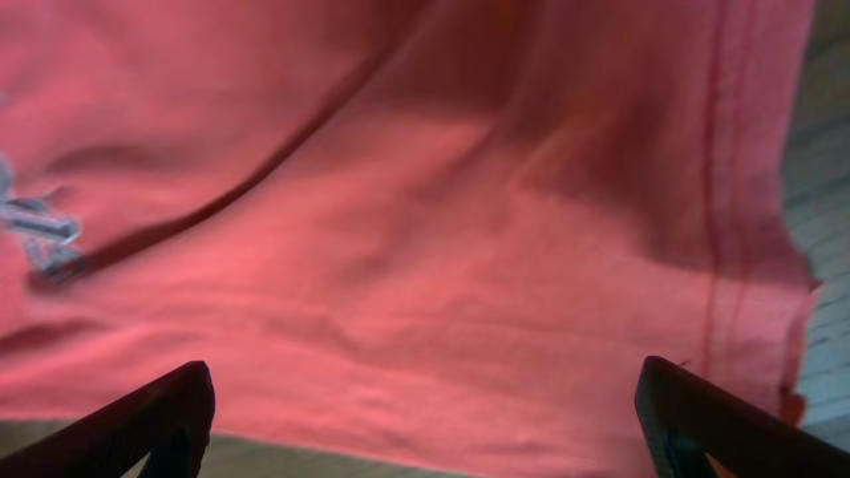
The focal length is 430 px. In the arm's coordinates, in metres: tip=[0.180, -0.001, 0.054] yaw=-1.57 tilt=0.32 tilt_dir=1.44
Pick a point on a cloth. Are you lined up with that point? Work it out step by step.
Cloth: pixel (423, 201)
Where the gripper would land: (481, 266)
Offset right in the picture ≈ -0.022 m
Offset up in the picture ≈ 0.023 m
Picture right, in the arm's axes = (cos(yaw), sin(yaw)) = (cos(-1.57), sin(-1.57)) = (0.001, -1.000)
Picture up, in the arm's axes = (-sin(yaw), cos(yaw)) = (1.000, 0.001)
Move = offset right · picture right + offset up · picture up = -0.022 · (0.001, -1.000) + 0.023 · (1.000, 0.001) = (0.023, 0.022) m
Goal = tip + move = (0.180, -0.001) + (0.023, 0.022) = (0.203, 0.021) m
Length of the move = √(0.023² + 0.022²) = 0.032 m
Lined up (within 0.02 m)? 0.032 ≥ 0.02, so no
